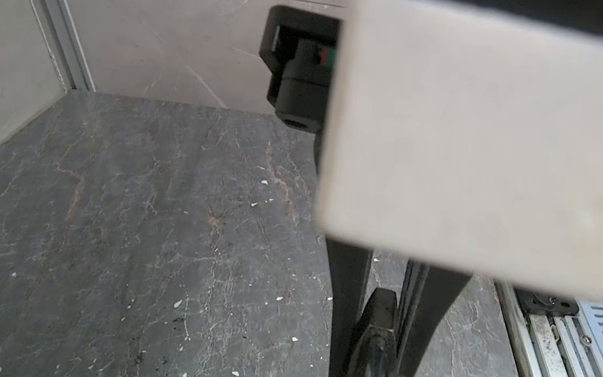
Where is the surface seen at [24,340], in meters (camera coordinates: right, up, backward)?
(-0.253, -0.134, -0.421)

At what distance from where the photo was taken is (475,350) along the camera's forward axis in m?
0.387

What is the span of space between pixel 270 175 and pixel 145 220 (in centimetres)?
17.5

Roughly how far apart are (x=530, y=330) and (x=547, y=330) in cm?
1.9

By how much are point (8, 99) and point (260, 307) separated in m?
0.535

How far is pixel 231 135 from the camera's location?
2.250ft

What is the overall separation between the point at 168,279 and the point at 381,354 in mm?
410

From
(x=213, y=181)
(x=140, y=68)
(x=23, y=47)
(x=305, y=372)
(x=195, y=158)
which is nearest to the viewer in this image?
(x=305, y=372)

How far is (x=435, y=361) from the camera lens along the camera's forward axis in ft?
1.250

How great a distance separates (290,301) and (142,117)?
0.439 metres

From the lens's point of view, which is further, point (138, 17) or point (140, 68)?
point (140, 68)

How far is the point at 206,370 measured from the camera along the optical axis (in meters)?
0.389

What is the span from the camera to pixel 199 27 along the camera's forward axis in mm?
735

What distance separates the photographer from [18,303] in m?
0.452

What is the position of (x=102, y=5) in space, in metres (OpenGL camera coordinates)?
(-0.330, 0.294, -0.739)

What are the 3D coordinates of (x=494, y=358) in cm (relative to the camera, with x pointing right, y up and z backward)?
(20.6, -16.9, -38.0)

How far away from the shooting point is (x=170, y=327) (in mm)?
425

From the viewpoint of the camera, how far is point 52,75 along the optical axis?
30.40 inches

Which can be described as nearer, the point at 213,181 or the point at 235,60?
the point at 213,181

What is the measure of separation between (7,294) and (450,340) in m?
0.463

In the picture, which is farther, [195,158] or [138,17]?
[138,17]

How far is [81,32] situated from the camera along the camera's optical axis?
776mm

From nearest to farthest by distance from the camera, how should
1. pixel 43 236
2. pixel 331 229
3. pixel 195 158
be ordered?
pixel 331 229
pixel 43 236
pixel 195 158
